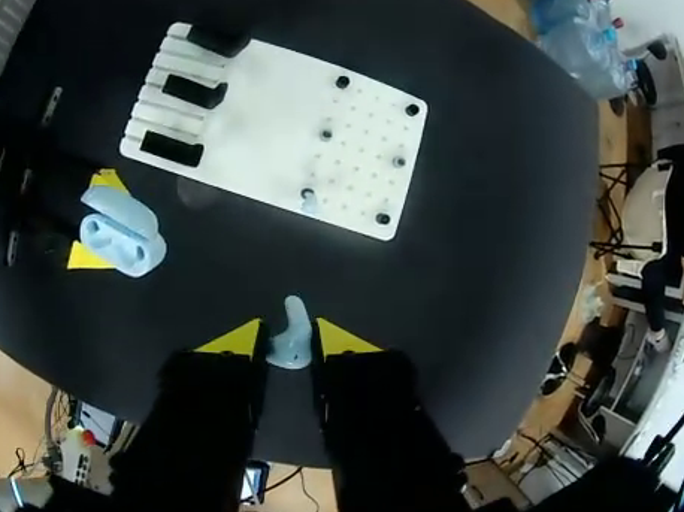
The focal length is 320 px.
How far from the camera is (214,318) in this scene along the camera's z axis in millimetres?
305

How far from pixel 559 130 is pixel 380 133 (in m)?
0.309

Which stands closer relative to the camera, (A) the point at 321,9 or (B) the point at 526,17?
(A) the point at 321,9

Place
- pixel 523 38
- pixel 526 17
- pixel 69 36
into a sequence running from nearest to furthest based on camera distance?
1. pixel 69 36
2. pixel 523 38
3. pixel 526 17

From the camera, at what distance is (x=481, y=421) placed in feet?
1.401

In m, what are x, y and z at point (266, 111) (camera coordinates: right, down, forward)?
(-0.071, -0.138, 0.274)

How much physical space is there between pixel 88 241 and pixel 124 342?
21.2 cm

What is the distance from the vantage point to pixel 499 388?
420 mm

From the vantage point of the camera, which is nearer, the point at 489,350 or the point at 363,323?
the point at 363,323

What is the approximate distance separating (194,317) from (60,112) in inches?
11.18

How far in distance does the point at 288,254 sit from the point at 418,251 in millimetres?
140

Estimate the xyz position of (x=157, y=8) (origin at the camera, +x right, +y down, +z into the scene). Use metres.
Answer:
(-0.200, -0.273, 0.225)

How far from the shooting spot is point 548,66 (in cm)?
35.1

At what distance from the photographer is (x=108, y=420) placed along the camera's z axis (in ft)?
2.168

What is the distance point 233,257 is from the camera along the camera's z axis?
0.978 ft

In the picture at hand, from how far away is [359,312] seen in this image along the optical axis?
0.338m

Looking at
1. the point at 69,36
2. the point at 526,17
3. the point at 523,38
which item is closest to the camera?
the point at 69,36

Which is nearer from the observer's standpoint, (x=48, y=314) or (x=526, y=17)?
(x=48, y=314)

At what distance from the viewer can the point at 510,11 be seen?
42.88 inches

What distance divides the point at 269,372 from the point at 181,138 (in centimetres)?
26.5

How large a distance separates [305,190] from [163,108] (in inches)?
6.53

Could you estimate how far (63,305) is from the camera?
0.259 metres

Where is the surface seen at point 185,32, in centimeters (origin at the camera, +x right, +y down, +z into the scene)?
(-15.7, -22.9, 23.5)
